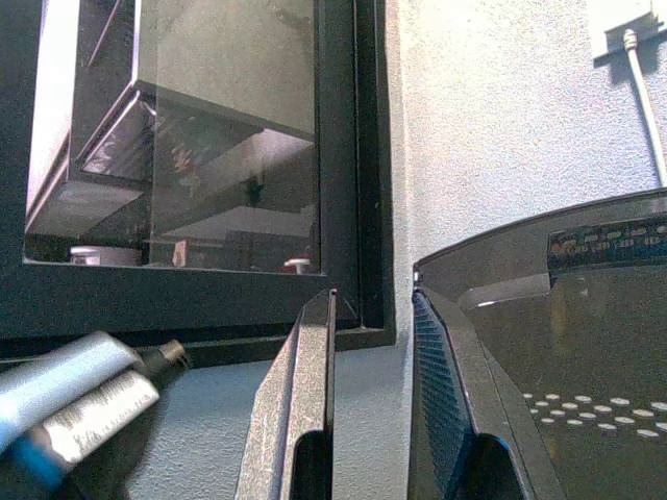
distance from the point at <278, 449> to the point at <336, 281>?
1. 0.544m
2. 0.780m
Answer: 1
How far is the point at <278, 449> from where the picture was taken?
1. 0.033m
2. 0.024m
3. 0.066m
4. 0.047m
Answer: 3
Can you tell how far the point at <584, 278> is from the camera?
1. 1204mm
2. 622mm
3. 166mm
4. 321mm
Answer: 4
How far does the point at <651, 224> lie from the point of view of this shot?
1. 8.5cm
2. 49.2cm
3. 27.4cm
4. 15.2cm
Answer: 3
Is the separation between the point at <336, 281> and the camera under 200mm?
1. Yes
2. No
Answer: 2
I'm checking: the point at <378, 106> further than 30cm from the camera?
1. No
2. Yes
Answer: 2
